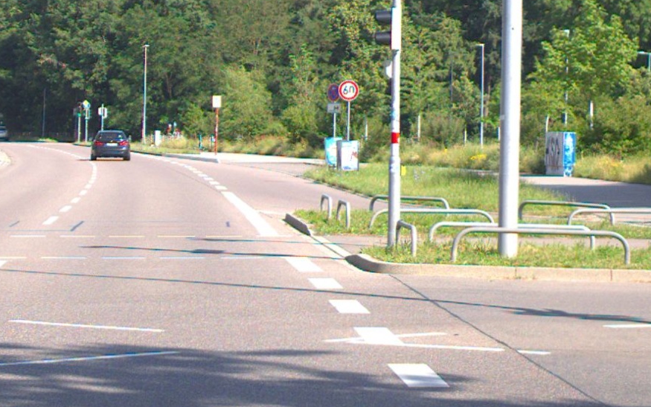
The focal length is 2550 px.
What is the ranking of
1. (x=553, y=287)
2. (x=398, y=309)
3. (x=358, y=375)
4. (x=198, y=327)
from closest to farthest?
(x=358, y=375) < (x=198, y=327) < (x=398, y=309) < (x=553, y=287)

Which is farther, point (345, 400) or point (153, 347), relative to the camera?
point (153, 347)

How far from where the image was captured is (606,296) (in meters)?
23.8

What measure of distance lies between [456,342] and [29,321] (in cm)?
358

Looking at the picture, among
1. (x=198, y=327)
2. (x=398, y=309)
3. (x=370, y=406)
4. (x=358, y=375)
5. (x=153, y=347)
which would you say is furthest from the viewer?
(x=398, y=309)

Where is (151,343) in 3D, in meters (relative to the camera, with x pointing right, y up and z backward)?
(-1.22, -0.97, -17.85)

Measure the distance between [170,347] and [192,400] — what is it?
3432 millimetres

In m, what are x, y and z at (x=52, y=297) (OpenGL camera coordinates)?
(-2.41, -0.83, -22.41)

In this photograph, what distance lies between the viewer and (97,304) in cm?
2164

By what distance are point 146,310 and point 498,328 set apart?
3.09 meters

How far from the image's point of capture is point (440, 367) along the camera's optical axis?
1622 centimetres

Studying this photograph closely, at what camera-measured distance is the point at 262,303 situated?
71.6ft

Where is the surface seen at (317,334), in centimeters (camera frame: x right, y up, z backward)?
(-6, -95, -1872)

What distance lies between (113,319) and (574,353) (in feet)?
14.0

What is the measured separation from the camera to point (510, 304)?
72.6 ft

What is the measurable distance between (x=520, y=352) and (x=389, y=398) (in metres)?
3.13

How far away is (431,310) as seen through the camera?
2126cm

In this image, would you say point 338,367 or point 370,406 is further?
point 338,367

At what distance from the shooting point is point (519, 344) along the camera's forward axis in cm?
1808

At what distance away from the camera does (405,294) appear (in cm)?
2317

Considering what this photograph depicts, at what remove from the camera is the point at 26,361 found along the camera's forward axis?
16.4 metres

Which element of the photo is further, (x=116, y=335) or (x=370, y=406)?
(x=116, y=335)

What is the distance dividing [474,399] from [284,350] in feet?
10.6
